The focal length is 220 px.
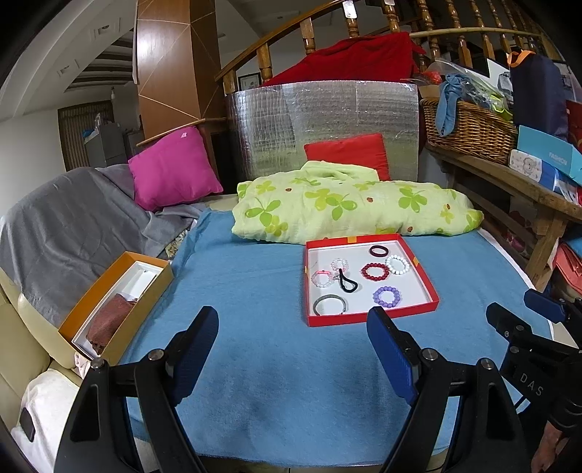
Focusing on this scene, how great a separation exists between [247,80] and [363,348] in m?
4.83

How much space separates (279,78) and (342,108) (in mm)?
359

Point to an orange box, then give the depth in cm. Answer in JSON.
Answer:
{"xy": [120, 306], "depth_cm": 43.3}

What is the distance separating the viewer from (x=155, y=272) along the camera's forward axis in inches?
22.40

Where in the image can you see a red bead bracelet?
(375, 271)

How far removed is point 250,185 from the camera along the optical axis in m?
0.75

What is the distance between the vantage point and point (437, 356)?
68mm

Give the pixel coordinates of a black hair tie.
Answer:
[347, 284]

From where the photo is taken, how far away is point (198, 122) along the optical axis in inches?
33.00

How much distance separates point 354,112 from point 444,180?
659 millimetres

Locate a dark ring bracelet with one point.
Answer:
(379, 250)

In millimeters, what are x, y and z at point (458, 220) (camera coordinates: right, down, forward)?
(536, -95, 564)

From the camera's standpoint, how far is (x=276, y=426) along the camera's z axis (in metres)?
0.26

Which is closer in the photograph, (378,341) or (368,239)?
(378,341)

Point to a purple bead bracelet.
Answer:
(386, 295)

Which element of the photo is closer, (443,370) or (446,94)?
(443,370)

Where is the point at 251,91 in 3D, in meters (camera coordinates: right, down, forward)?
(-0.203, -0.811, 0.924)

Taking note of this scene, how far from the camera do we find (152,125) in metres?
0.86

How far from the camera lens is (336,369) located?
1.048 feet

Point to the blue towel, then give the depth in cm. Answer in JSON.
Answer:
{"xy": [255, 291], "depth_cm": 50.5}

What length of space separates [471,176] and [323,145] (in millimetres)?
852

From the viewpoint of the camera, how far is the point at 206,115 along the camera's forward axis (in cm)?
89.3

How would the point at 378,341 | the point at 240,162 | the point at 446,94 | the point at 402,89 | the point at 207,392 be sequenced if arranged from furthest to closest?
the point at 240,162 → the point at 402,89 → the point at 446,94 → the point at 207,392 → the point at 378,341
